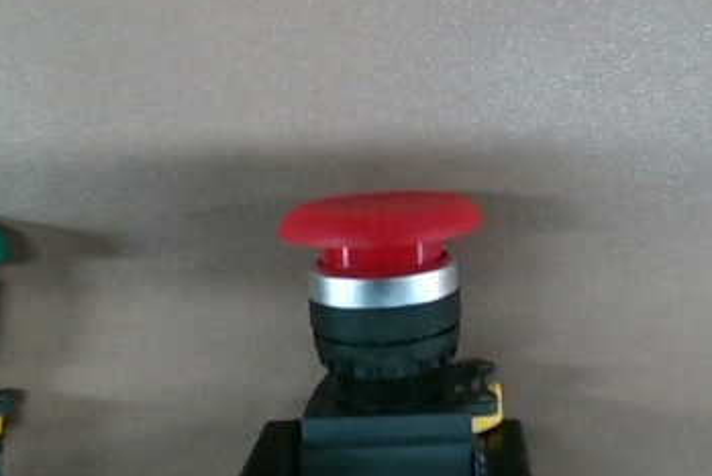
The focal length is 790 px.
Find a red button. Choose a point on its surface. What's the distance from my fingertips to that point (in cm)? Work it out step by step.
Where the fingertips would meet: pixel (391, 462), depth ≈ 16.4 cm
Red button: pixel (378, 233), depth ≈ 15.1 cm
Forward = object depth − fingertip depth = 15.1 − 16.4 = -1.3 cm
Right of the fingertips ≈ -0.2 cm
Down from the fingertips ≈ -4.8 cm
Straight-line distance = √(forward² + right² + down²) = √((-1.3)² + (-0.2)² + (-4.8)²) = 5.0 cm
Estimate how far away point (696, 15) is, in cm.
16.6
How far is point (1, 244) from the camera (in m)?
0.168
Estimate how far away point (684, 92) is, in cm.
16.7
